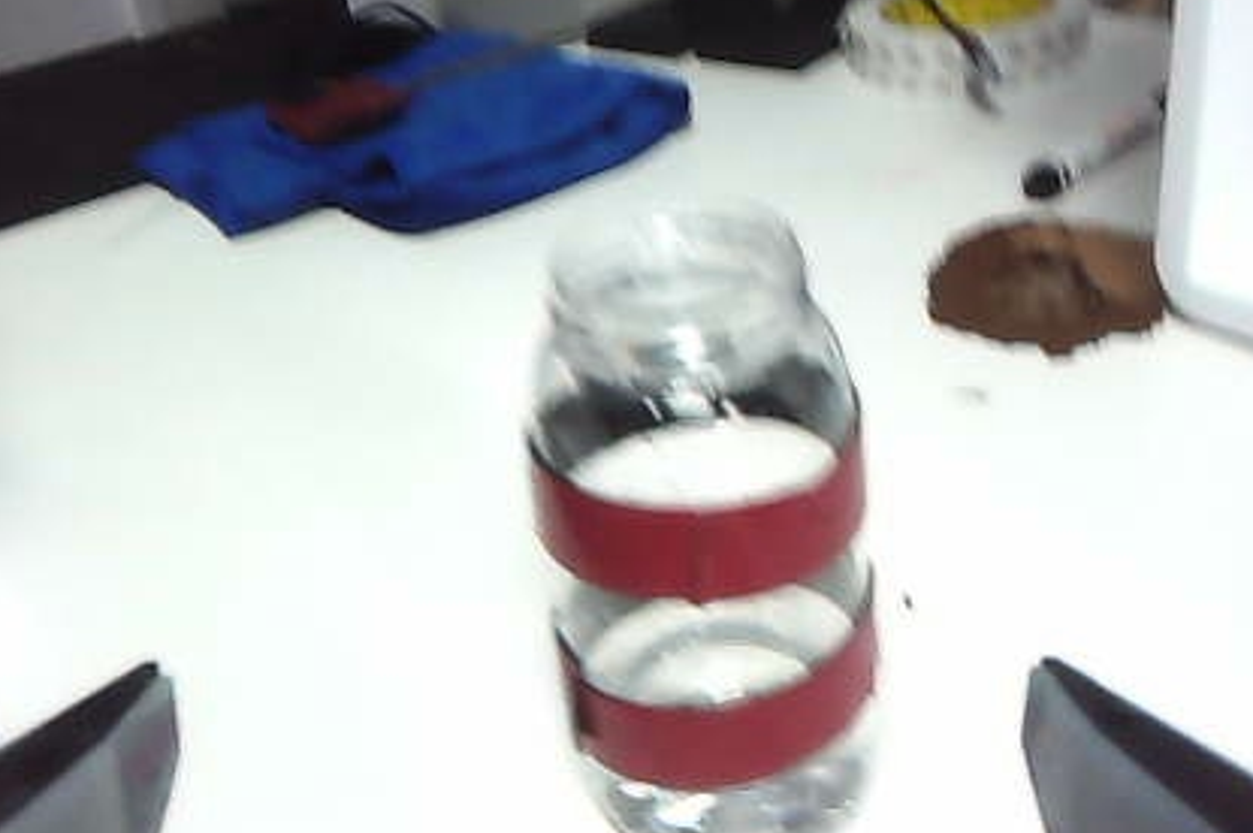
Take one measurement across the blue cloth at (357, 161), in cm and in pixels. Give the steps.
Real size ≈ 20.2 cm
Opposite edges: (209, 215), (624, 66)
Apparent size = √((624 - 209)² + (215 - 66)²) = 441 px
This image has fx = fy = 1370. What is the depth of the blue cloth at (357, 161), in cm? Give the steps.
Distance from the camera = focal length × real size / apparent size = 1370 × 20.2 / 441 = 62.8 cm
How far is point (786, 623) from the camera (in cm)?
24.8
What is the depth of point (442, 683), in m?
0.34
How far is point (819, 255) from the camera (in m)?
0.52
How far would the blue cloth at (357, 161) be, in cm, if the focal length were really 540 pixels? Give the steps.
Distance from the camera = focal length × real size / apparent size = 540 × 20.2 / 441 = 24.7 cm
